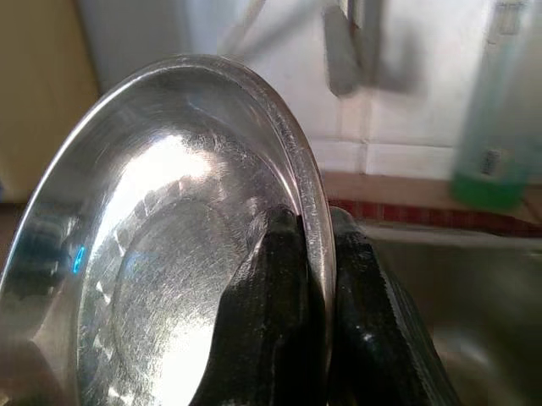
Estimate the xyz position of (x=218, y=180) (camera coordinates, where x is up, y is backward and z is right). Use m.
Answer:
(0.007, -0.139, -0.021)

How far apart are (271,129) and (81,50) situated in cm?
37.6

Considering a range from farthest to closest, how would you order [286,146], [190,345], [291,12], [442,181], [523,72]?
[442,181]
[291,12]
[523,72]
[190,345]
[286,146]

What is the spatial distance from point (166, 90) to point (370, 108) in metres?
0.257

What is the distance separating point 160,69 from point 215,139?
35 mm

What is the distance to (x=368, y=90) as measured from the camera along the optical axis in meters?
0.339

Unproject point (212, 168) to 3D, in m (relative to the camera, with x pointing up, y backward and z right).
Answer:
(0.012, -0.142, -0.024)

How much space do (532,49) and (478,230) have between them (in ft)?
0.474

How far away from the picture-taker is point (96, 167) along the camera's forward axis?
0.578ft

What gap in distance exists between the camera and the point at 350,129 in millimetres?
361

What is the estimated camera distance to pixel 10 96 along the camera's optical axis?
0.276 metres

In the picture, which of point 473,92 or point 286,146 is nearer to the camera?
point 286,146

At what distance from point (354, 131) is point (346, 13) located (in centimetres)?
11.6

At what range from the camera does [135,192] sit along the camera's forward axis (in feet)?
0.564

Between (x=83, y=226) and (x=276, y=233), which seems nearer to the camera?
(x=276, y=233)

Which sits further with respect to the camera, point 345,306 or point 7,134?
point 7,134

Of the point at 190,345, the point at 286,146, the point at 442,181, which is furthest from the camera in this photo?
the point at 442,181

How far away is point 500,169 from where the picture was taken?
0.287 m

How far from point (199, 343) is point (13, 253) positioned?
113mm

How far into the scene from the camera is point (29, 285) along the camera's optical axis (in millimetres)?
168

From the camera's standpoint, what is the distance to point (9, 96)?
0.904 feet

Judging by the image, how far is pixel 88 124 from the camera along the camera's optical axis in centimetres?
16.3

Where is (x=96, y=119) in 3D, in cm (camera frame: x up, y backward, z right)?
(3.7, -16.1, -8.3)
